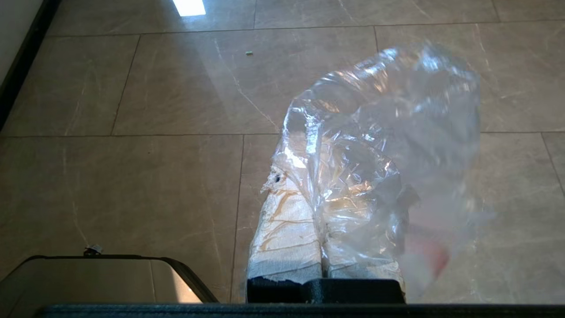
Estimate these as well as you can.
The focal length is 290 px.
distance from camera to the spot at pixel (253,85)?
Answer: 869 mm.
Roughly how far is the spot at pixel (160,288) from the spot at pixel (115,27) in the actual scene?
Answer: 976 mm.
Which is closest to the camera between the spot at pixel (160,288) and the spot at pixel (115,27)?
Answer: The spot at pixel (160,288).
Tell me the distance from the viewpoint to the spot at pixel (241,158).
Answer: 776 mm.
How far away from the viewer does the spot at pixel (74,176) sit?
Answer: 786 mm.
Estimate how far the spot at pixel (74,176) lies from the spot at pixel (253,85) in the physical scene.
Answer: 573 mm.
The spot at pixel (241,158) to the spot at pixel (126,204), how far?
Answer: 326 mm.
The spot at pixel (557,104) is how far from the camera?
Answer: 789 mm.
